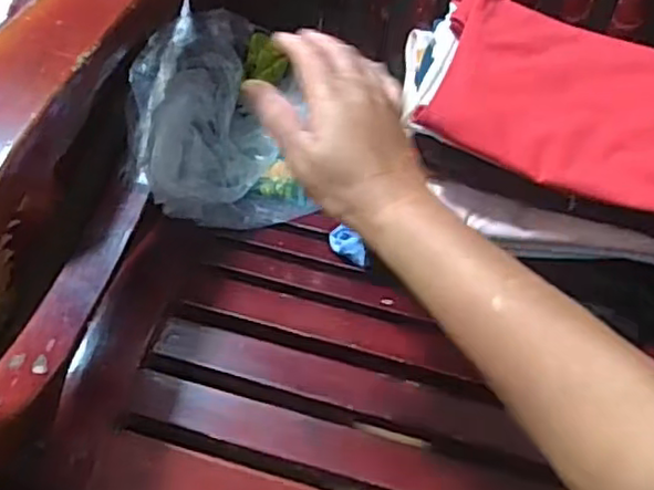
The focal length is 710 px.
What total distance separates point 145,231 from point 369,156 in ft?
0.988

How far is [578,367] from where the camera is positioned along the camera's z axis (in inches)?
13.81

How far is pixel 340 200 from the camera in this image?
17.19 inches

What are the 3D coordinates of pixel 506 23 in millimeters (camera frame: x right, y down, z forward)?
(158, -196, 632)

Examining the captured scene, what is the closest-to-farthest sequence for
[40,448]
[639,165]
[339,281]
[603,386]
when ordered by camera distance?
[603,386], [40,448], [639,165], [339,281]

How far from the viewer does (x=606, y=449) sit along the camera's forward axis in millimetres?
339

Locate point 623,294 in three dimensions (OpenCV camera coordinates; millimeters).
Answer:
(266, 44, 668)

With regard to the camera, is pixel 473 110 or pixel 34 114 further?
pixel 473 110

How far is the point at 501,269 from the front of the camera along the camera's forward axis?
0.391 meters

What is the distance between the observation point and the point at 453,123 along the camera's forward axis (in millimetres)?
564

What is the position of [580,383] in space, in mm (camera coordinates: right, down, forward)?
(118, 64, 348)

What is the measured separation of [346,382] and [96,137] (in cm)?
36.5

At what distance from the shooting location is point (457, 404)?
57.7cm

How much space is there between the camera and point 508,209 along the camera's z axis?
0.615m

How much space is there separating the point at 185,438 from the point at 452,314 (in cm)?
26.8

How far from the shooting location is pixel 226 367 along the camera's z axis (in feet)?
1.937

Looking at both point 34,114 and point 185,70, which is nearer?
point 34,114

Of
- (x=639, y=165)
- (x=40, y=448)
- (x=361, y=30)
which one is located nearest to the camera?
(x=40, y=448)

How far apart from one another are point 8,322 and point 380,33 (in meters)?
0.474

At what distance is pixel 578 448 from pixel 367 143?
204 mm

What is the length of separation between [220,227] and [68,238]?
166mm

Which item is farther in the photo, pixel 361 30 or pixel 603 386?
pixel 361 30

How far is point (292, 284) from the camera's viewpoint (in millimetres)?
653
